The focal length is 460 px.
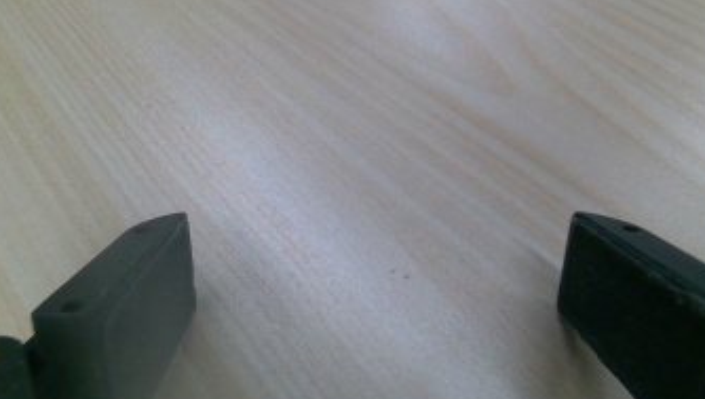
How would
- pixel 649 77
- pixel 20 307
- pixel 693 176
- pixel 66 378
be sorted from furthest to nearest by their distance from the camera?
pixel 649 77, pixel 693 176, pixel 20 307, pixel 66 378

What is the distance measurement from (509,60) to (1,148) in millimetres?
194

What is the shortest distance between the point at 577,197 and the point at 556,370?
0.189 ft

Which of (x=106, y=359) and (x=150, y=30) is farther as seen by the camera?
(x=150, y=30)

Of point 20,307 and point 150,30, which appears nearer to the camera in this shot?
point 20,307

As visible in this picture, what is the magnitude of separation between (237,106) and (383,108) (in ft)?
0.18

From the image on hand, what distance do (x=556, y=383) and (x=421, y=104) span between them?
10.2 centimetres

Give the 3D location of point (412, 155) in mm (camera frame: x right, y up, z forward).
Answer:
(21, 15, 159)

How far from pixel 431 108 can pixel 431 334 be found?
0.08 m

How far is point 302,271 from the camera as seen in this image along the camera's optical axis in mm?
136

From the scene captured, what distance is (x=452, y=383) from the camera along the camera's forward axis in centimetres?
12.0

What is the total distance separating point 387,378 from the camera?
12.0cm

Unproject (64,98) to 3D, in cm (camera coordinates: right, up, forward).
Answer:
(-11.1, 3.9, 17.3)

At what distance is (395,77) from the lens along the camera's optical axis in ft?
0.59

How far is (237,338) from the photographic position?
126mm

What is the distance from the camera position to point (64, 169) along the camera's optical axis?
0.509 ft

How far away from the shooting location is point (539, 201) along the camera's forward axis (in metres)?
0.15

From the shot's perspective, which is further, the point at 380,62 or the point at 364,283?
the point at 380,62

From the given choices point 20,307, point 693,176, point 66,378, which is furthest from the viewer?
point 693,176

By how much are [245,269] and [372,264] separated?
38 millimetres

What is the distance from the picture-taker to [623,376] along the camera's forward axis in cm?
8.4

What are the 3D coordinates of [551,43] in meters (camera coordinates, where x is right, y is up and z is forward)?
(0.080, 0.063, 0.189)

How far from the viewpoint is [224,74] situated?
0.588ft
